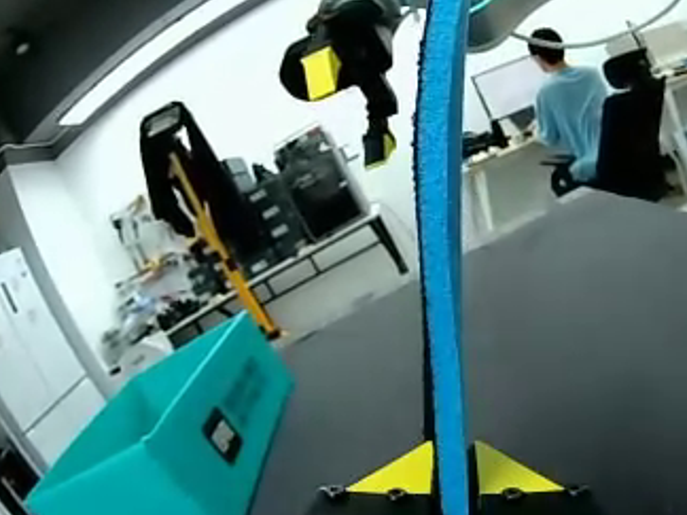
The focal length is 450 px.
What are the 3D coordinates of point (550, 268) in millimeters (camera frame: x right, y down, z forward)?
(294, 14, 594)

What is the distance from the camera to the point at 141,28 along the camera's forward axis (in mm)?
2719

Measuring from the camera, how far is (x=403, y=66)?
2.88 m

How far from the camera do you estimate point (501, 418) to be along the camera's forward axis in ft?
1.18

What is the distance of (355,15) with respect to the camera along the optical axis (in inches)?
17.03

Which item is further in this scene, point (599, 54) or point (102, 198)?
point (102, 198)

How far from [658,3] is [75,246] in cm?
512.7

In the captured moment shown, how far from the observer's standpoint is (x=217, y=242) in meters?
2.60

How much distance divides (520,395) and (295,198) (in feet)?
8.19

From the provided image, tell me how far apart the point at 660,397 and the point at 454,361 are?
0.29 m

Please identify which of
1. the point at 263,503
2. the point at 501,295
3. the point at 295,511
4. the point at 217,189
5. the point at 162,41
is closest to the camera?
the point at 295,511

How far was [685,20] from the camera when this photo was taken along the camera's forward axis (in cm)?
250.2

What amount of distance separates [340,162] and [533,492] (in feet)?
8.89

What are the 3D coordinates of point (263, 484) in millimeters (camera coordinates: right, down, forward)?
(-105, 256, 469)

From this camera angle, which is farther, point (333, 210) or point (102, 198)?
point (102, 198)

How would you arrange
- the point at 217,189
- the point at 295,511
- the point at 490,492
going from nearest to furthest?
the point at 490,492
the point at 295,511
the point at 217,189

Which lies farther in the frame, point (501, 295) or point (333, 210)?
point (333, 210)

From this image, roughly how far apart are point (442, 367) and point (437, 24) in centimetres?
6.6

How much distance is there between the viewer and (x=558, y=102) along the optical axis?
6.563 feet

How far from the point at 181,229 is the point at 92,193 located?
1621mm

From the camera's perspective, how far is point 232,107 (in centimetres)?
310.7

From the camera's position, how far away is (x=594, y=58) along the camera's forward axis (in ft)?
8.83

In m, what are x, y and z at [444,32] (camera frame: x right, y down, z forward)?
(0.016, -0.042, 0.074)
